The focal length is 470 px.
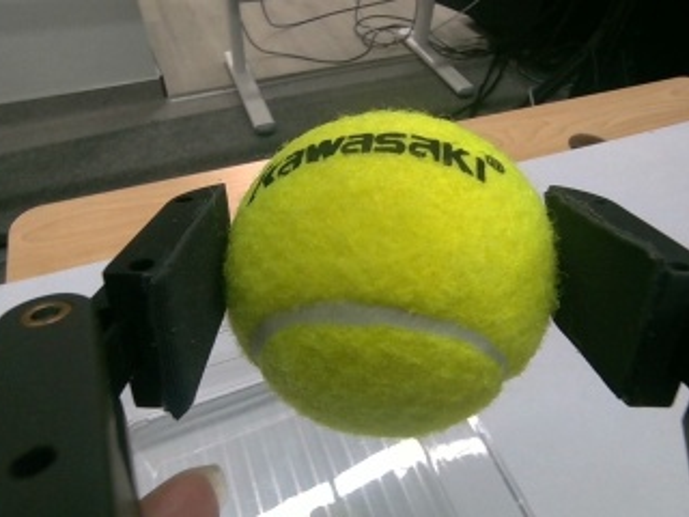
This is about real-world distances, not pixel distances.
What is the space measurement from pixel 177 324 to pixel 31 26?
184.3cm

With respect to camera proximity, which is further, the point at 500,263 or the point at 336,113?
the point at 336,113

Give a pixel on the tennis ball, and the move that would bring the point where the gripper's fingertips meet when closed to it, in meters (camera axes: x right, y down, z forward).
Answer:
[392,268], offset (0.001, 0.006, -0.029)

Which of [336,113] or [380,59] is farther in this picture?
[380,59]

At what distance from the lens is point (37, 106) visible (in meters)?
1.600

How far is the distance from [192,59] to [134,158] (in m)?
0.643

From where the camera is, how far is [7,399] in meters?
0.058

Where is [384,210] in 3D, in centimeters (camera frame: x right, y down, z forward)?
(0.7, -0.8, 8.1)

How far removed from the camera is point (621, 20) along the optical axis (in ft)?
4.480

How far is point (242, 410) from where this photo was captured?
10.33 inches

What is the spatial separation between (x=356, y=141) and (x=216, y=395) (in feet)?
0.711

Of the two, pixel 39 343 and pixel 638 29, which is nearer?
pixel 39 343

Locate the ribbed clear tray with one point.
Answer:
(352, 474)

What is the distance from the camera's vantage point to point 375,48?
2.045 metres

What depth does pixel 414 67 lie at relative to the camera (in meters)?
1.950

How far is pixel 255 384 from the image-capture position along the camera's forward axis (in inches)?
10.74

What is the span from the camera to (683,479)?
25.3 centimetres

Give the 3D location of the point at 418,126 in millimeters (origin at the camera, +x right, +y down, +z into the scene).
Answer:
(15, -27, 94)
